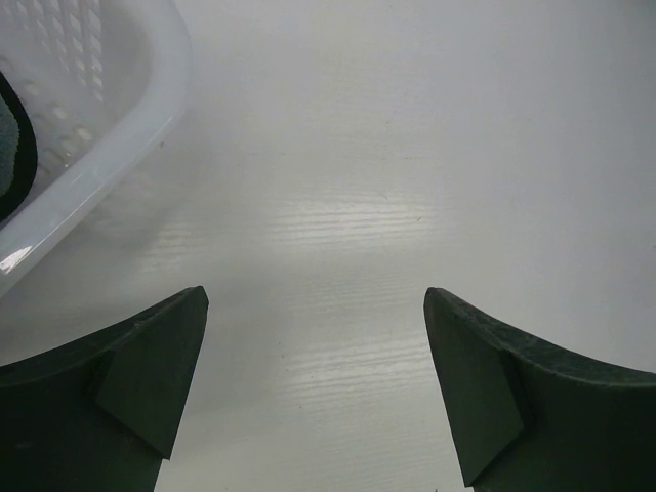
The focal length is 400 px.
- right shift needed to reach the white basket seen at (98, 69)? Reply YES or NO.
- NO
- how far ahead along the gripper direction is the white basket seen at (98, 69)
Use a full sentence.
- The axial distance from the jaws to the white basket seen at (98, 69) is 98 mm.
